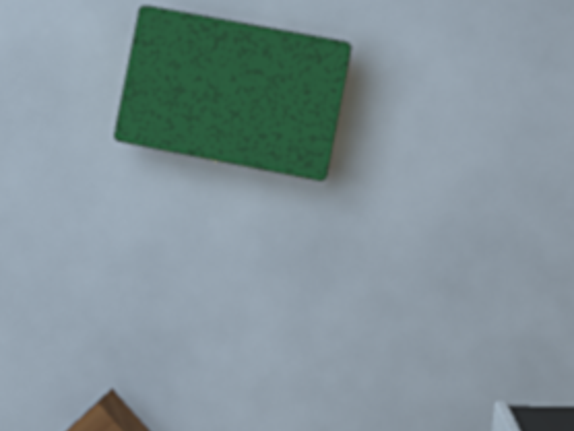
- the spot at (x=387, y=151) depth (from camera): 460 mm.
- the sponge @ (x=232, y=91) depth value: 419 mm.
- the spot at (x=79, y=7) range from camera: 459 mm.
